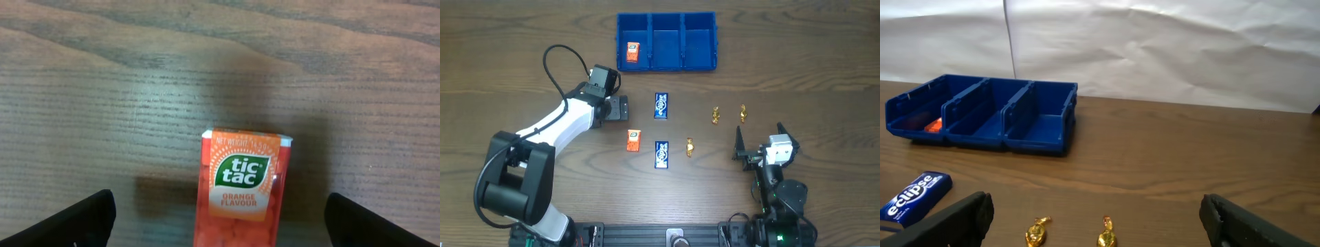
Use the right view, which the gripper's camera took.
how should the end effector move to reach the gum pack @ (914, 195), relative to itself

22.5 centimetres left, then 12.9 centimetres down, then 12.0 centimetres forward

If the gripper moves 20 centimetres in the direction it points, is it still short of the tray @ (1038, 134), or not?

yes

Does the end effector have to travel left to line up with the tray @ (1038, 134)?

yes

